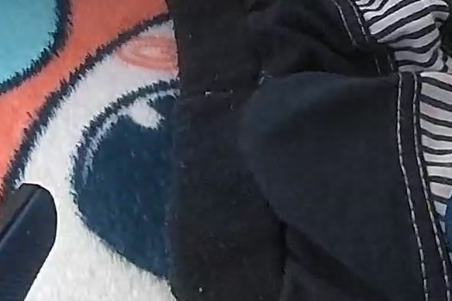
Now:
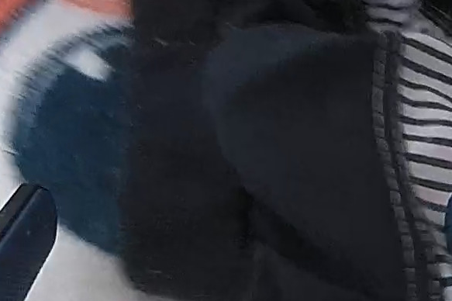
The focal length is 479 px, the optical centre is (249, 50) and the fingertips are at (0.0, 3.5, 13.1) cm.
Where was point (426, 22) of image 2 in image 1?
[448, 60]
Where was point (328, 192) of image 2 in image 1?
[352, 215]
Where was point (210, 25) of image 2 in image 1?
[253, 76]
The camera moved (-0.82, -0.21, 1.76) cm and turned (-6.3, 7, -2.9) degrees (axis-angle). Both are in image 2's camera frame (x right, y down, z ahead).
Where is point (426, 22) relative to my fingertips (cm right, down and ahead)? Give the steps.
In image 1: (448, 60)
Lens distortion: too large to triangulate
Depth ≈ 16.2 cm
Right of the camera ≈ 6.3 cm
Down from the camera ≈ -1.0 cm
From the fingertips = (right, down, depth) - fingertips = (6.3, -1.0, 16.2) - (0.0, 3.5, 13.1) = (6.3, -4.5, 3.1) cm
Between the fingers? no
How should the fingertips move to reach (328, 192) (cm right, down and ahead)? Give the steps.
In image 1: (352, 215)
Lens distortion: too large to triangulate
Depth ≈ 10.2 cm
Right of the camera = (x - centre x) * depth / focal length = (328 - 249) * 10.2 / 479 = 1.7 cm
Down from the camera = (y - centre y) * depth / focal length = (192 - 50) * 10.2 / 479 = 3.0 cm
From the fingertips = (right, down, depth) - fingertips = (1.7, 3.0, 10.2) - (0.0, 3.5, 13.1) = (1.7, -0.5, -2.9) cm
Between the fingers? maybe
